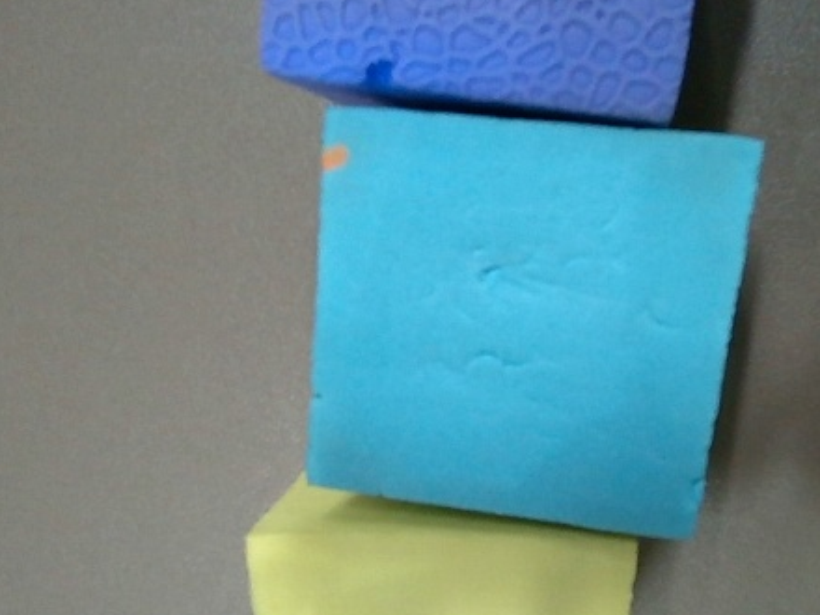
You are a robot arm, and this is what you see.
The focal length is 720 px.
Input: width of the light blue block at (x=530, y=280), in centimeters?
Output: 6.0 centimeters
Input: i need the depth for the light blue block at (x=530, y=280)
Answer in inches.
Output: 4.1 inches
